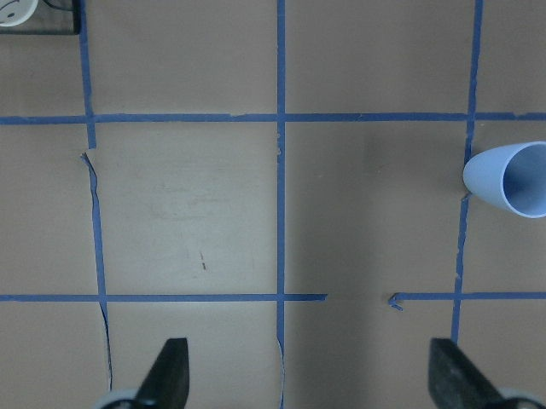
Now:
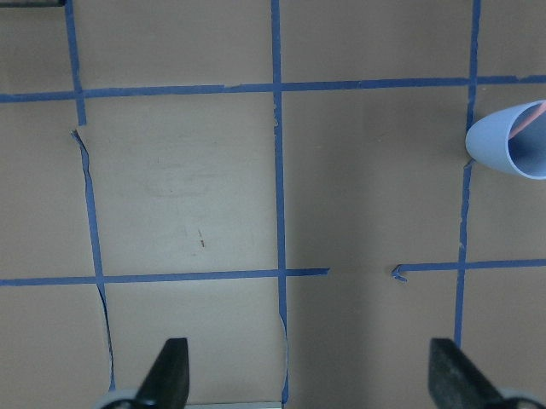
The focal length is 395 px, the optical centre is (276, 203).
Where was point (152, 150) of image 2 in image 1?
[158, 174]
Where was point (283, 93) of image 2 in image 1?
[286, 123]
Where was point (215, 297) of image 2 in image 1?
[214, 319]
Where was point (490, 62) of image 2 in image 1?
[489, 99]
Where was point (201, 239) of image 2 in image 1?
[203, 261]
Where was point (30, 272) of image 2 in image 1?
[35, 288]
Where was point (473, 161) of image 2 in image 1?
[470, 194]
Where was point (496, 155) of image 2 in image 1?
[492, 191]
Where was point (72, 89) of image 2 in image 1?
[83, 113]
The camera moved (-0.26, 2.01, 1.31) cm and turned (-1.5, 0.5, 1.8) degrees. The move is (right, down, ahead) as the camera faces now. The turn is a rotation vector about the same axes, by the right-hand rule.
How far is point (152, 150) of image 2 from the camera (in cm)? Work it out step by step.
Same point in image 1: (158, 174)
Lens distortion: small
With the camera's turn undone = (158, 174) rotated by (1.5, -0.5, -1.8) degrees = (153, 167)
Disparity in y = 167 − 150 = 17 px
Pixels from centre = 167 − 203 = -36 px
Depth = (focal length × move down − pixels from centre × move ahead) ÷ disparity = (395 × 2.01 − (-36) × 1.31) ÷ 17 = (793.95 − (-47.16)) ÷ 17 = 841.11 ÷ 17 = 49.5 cm
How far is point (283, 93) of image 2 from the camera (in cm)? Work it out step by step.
Same point in image 1: (286, 123)
Lens distortion: small
With the camera's turn undone = (286, 123) rotated by (1.5, -0.5, -1.8) degrees = (280, 112)
Disparity in y = 112 − 93 = 19 px
Pixels from centre = 112 − 203 = -91 px
Depth = (focal length × move down − pixels from centre × move ahead) ÷ disparity = (395 × 2.01 − (-91) × 1.31) ÷ 19 = (793.95 − (-119.21)) ÷ 19 = 913.16 ÷ 19 = 48.1 cm
